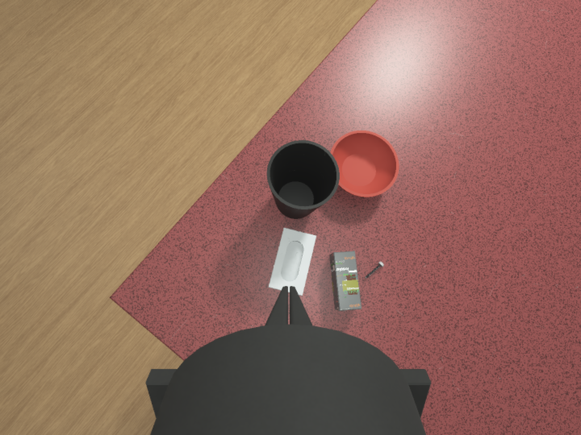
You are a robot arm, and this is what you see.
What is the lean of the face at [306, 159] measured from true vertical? 7°
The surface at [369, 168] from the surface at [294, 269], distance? 6.4 inches
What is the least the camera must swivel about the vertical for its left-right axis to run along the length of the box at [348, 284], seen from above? 86°
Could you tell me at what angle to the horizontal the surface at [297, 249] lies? 1°
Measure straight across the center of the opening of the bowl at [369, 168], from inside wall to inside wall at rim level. 3.1 inches
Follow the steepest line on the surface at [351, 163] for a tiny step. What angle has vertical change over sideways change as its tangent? 0°
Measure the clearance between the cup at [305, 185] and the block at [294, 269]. 0.6 inches
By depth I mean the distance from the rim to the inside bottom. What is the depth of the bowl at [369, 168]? 0.9 inches
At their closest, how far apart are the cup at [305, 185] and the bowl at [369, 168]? 0.7 inches
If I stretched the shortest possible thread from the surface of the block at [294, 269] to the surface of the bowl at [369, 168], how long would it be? 2.5 inches
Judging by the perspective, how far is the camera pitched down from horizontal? 77°
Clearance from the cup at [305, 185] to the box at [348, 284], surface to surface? 2.0 inches
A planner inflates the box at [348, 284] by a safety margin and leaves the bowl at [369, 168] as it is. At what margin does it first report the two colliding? 2.5 inches
